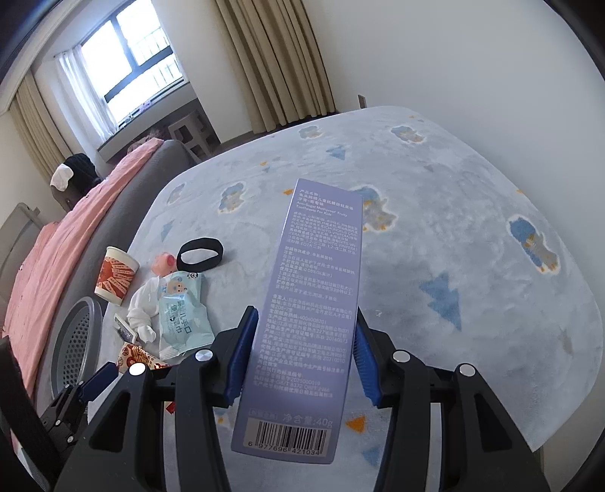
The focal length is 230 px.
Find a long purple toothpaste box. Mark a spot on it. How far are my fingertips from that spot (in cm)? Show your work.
Where the fingertips would meet: pixel (305, 317), depth ≈ 12.9 cm
Long purple toothpaste box: pixel (314, 303), depth ≈ 10.3 cm
Forward = object depth - fingertip depth = 10.3 - 12.9 = -2.6 cm
Right of the fingertips ≈ 0.4 cm
Down from the fingertips ≈ -1.4 cm
Straight-line distance = √(forward² + right² + down²) = √((-2.6)² + 0.4² + (-1.4)²) = 3.0 cm
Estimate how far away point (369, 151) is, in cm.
35.4
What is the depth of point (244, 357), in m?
0.09
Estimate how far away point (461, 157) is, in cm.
28.6
